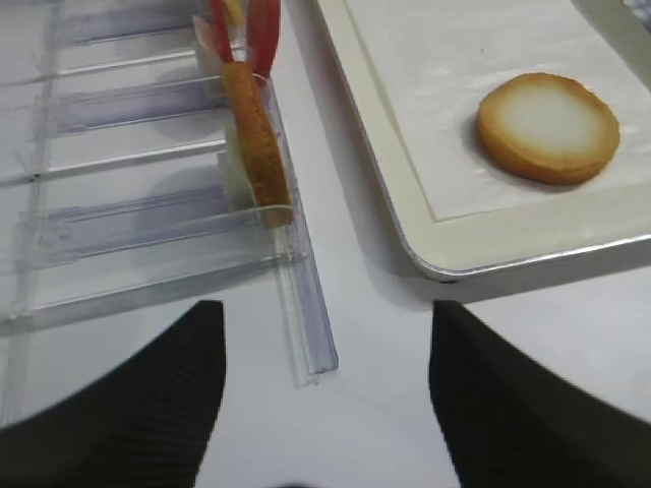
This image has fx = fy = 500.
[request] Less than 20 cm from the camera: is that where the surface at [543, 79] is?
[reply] No.
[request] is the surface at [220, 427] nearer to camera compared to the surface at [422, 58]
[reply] Yes.
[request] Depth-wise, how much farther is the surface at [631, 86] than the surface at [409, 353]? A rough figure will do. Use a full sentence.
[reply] The depth gap between the surface at [409, 353] and the farther surface at [631, 86] is 11 cm.
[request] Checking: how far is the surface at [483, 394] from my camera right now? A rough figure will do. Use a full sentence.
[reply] The photo places the surface at [483, 394] at a depth of 9 cm.
